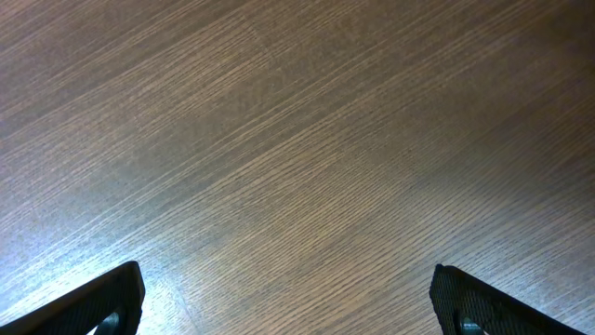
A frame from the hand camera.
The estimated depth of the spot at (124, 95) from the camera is 255 millimetres.
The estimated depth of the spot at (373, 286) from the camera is 233 millimetres.
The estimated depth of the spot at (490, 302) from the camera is 69 millimetres.
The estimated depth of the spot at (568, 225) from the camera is 231 millimetres.
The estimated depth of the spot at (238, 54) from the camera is 254 millimetres.
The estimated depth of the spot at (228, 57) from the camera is 254 millimetres.
